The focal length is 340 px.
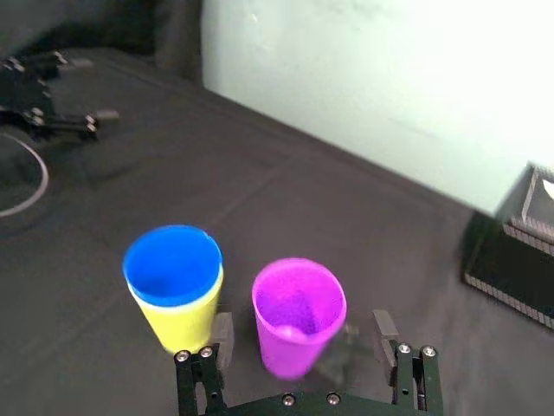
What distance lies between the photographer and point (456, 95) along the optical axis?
0.655 meters

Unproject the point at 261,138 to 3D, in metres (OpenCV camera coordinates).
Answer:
(-0.029, -0.120, 0.542)

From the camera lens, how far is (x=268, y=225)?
39.9 cm

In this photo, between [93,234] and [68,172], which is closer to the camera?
[93,234]

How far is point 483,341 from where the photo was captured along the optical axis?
31.7 cm

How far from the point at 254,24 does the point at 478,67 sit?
1.698 feet

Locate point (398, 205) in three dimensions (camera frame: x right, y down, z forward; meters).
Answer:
(0.157, -0.010, 0.452)

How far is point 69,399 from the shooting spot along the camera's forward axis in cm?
24.5

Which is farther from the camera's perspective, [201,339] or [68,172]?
[68,172]

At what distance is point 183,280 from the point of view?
273 mm

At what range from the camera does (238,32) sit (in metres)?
0.874

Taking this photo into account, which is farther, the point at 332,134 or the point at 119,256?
the point at 332,134

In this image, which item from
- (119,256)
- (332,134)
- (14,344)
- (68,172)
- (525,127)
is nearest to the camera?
(14,344)

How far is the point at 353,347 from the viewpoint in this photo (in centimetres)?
29.8

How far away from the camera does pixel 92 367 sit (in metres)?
0.263

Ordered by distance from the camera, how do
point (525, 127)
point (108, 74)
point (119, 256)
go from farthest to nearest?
point (108, 74) → point (525, 127) → point (119, 256)

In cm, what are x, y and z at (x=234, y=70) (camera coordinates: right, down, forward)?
(-12.8, -39.7, 94.3)

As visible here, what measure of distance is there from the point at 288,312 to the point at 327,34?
66.5 centimetres

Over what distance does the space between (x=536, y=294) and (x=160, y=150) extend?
0.478 m

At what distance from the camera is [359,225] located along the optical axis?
16.35 inches

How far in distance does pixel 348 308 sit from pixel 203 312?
0.499 ft

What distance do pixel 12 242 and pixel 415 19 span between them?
28.20 inches

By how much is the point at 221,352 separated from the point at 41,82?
33.0cm
